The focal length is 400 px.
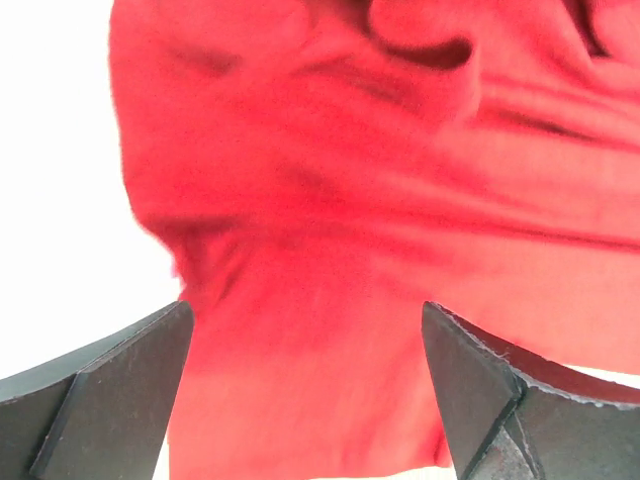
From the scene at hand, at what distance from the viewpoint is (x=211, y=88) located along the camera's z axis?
0.158 metres

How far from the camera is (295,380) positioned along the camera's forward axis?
0.224 m

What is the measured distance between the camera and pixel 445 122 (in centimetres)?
18.8

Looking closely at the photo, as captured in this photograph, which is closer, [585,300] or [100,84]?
[100,84]

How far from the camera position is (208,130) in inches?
6.46

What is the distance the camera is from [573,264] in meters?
0.242

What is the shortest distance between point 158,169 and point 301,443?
0.184 metres

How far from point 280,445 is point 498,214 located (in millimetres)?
188

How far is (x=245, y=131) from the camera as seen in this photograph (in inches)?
6.60

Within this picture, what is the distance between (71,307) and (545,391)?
189 millimetres

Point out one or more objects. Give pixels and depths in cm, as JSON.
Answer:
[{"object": "cloth", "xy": [341, 251], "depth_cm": 20.0}]

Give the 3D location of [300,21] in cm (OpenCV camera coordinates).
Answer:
(-0.8, -8.7, 15.7)

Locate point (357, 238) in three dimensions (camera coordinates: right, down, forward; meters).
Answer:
(0.019, 0.000, 0.199)

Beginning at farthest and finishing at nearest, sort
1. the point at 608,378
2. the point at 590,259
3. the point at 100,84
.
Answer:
the point at 608,378
the point at 590,259
the point at 100,84

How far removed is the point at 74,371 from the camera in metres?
0.083

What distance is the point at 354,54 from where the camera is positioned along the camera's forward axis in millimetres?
166

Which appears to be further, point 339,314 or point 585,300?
point 585,300

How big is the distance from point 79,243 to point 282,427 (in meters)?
0.153
